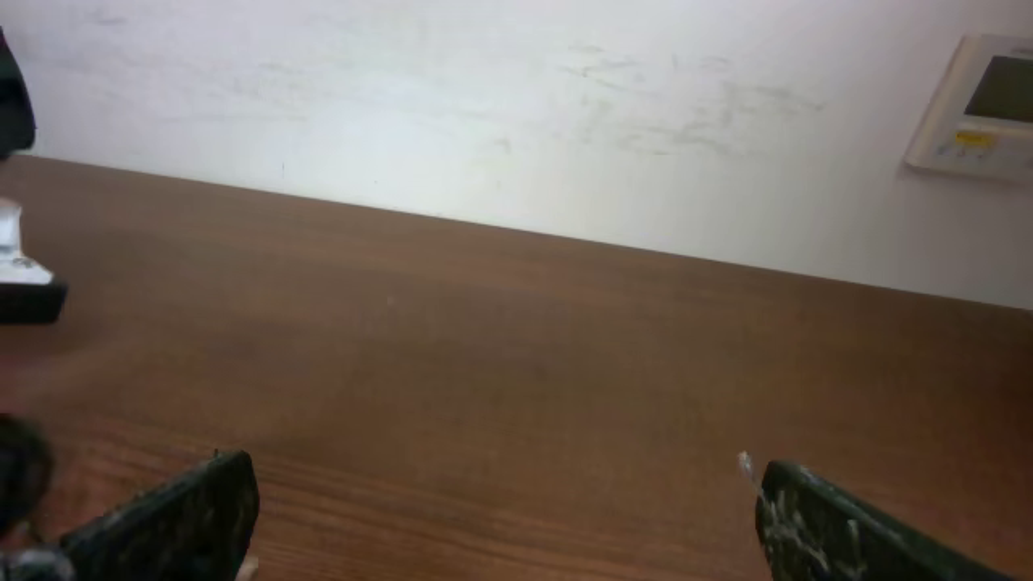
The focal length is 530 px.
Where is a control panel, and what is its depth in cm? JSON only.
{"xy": [977, 105], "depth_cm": 51.0}
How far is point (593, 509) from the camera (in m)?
0.294
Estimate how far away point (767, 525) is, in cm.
9.1
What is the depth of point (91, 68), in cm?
60.5
